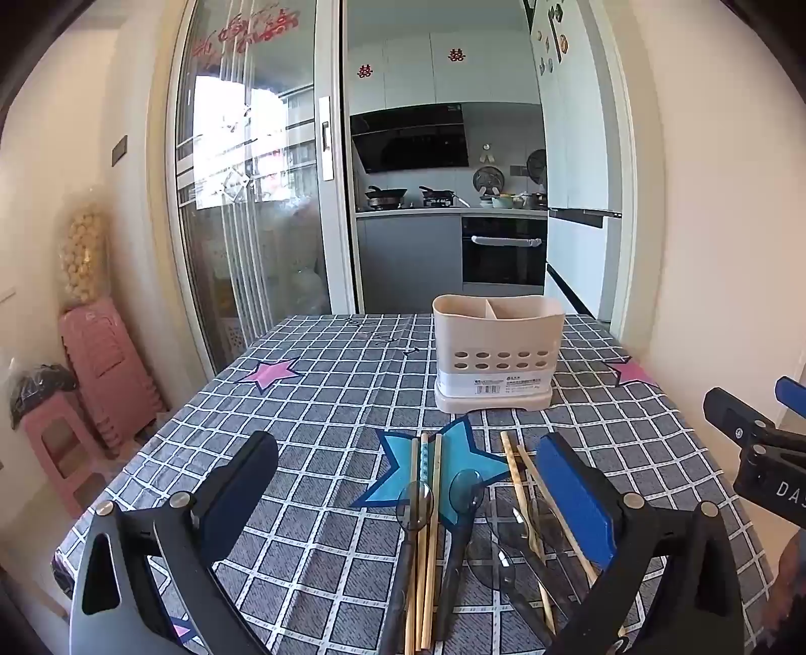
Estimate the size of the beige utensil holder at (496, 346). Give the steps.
Real size ≈ 13.9 cm
Edge pixels: (498, 298), (498, 407)
Size in the image = 407 - 298 = 109 px
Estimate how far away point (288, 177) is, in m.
0.667
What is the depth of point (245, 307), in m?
0.876
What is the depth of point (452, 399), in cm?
37.7
